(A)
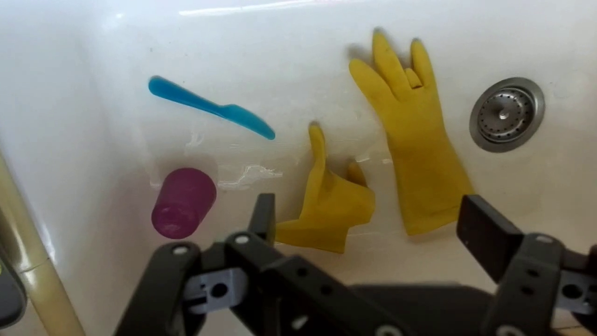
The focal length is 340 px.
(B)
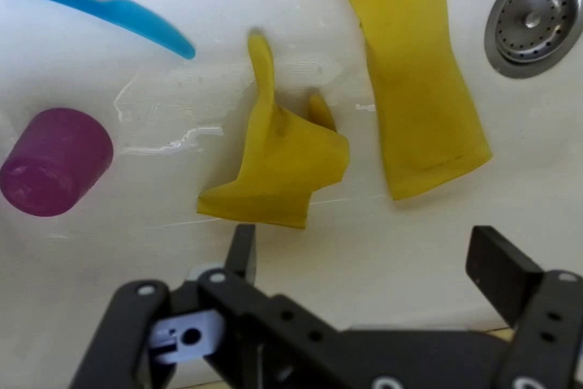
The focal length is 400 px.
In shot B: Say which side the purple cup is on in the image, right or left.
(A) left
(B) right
A
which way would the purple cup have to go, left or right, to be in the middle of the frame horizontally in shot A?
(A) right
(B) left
A
